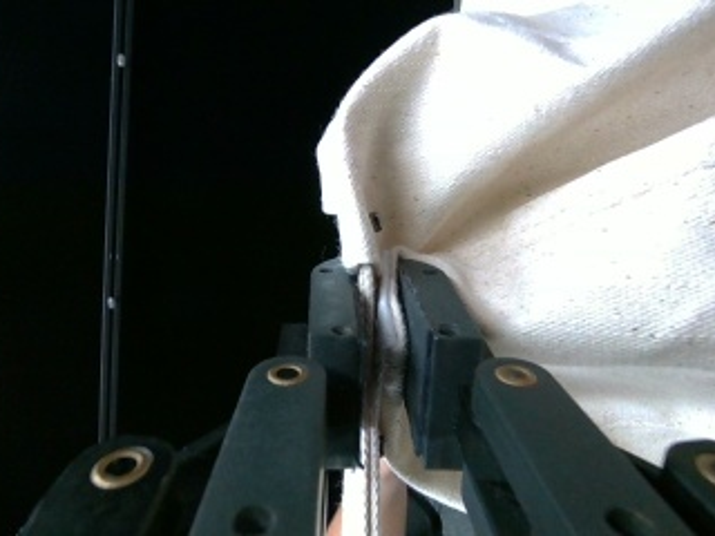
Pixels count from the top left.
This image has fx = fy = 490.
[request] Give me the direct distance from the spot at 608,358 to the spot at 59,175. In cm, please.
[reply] 118.8
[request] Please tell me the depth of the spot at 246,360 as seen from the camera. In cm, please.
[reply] 130.4
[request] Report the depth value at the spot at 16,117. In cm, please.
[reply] 98.9
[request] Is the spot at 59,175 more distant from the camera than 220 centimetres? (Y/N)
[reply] N
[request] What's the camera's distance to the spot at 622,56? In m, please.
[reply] 0.127
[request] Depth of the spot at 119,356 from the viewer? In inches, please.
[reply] 45.2
